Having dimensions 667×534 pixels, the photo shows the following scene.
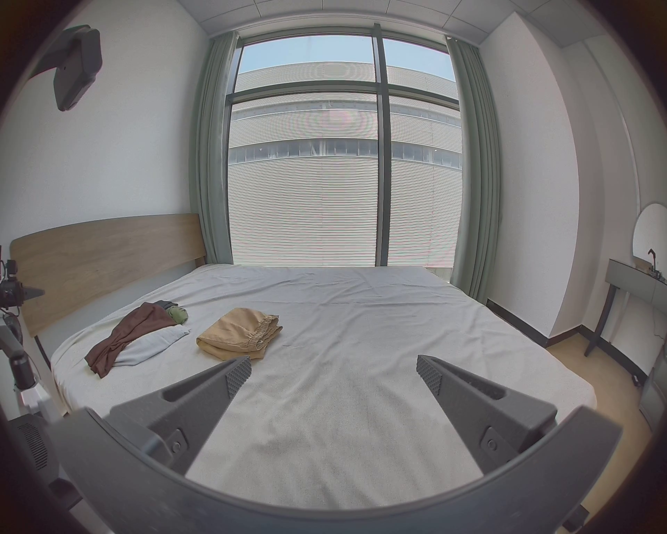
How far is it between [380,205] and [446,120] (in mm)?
1109

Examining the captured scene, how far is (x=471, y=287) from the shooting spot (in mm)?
1402

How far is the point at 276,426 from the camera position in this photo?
0.932 ft

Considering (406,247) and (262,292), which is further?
(406,247)

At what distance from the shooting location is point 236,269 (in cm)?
135.3

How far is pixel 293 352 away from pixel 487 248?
1745 mm

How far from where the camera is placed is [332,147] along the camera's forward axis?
137.8cm

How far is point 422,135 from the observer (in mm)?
1259

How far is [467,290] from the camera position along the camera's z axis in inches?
55.56

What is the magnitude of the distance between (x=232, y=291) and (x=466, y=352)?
3.608 feet

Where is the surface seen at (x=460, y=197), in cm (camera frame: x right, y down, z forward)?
(114.3, -62.7, 134.4)

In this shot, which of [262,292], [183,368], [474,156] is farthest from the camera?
[474,156]

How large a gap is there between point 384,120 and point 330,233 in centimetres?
107.7

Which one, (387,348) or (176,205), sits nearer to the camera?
(387,348)

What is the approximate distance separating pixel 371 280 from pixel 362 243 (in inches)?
20.31

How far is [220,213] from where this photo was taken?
1364 millimetres

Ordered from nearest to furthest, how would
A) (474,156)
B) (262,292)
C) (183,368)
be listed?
(183,368) → (262,292) → (474,156)

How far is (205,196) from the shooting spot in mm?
1293

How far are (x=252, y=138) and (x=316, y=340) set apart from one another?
5.746 ft

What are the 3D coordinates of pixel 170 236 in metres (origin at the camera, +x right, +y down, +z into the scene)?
(-1.214, -0.233, 1.049)

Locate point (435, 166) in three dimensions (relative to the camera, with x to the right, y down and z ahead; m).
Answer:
(0.889, -0.874, 1.307)

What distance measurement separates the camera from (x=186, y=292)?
2.846 ft
